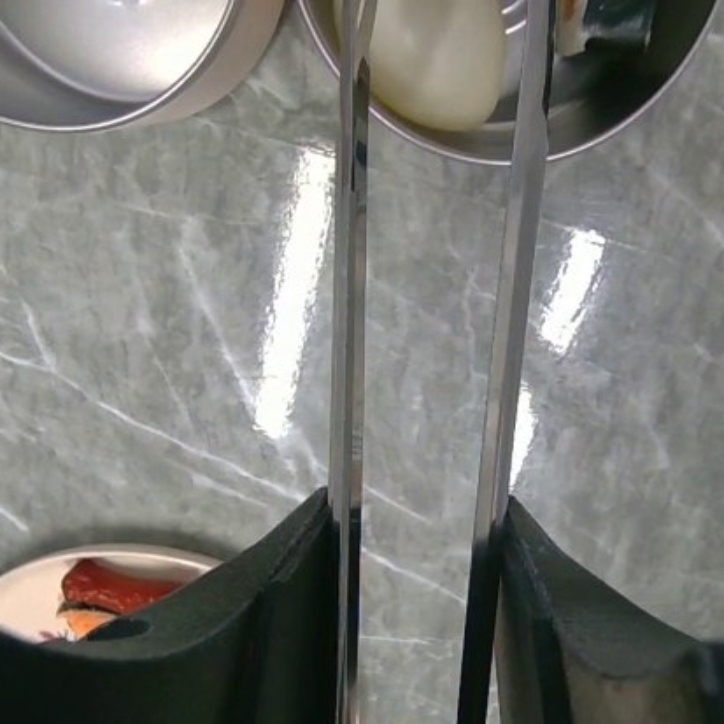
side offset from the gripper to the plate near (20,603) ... Left: 19.6 cm
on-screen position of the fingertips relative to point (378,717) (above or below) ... Above
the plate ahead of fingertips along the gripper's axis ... 5.4 cm
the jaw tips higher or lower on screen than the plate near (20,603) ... Higher
